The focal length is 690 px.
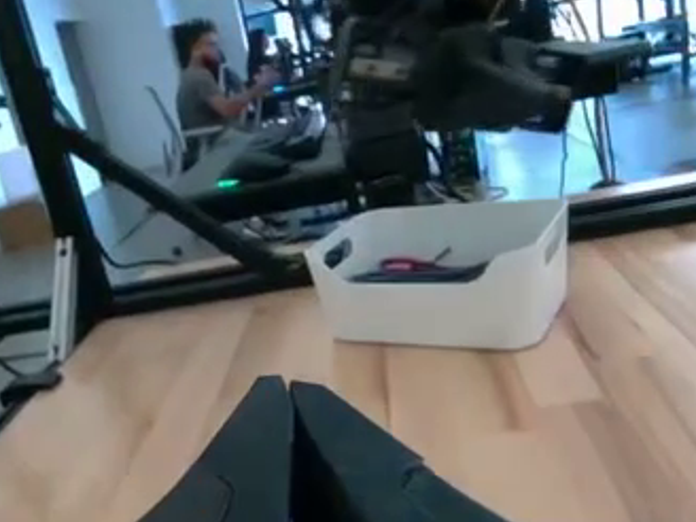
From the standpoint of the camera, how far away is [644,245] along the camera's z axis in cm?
70.7

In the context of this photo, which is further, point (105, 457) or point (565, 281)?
point (565, 281)

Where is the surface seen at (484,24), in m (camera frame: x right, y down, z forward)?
(0.088, -0.157, 0.484)

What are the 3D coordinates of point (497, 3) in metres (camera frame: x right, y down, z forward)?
(0.096, -0.171, 0.487)

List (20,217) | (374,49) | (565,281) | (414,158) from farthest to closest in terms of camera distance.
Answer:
1. (20,217)
2. (414,158)
3. (565,281)
4. (374,49)

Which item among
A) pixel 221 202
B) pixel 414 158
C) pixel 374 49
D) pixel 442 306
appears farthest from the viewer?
pixel 221 202

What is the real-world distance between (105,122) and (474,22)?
16.758 feet

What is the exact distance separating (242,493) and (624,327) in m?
0.530

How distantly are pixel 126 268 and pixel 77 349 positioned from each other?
0.181 meters

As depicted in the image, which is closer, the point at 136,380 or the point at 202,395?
the point at 202,395

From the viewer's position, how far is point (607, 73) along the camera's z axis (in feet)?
3.513

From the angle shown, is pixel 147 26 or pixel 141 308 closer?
pixel 141 308

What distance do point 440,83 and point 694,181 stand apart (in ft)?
1.575

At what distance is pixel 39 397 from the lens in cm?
60.1

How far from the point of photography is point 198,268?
0.854m

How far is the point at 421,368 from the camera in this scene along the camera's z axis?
1.774ft

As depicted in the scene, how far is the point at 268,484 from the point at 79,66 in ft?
18.147

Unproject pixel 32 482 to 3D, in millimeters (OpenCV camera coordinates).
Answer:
(-228, 161, 463)

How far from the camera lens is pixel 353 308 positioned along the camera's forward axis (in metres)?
0.578

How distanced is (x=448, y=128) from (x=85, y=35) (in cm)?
523.2

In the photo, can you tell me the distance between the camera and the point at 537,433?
438 mm

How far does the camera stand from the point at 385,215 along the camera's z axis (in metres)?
0.684

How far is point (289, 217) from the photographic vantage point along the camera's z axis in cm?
109.6
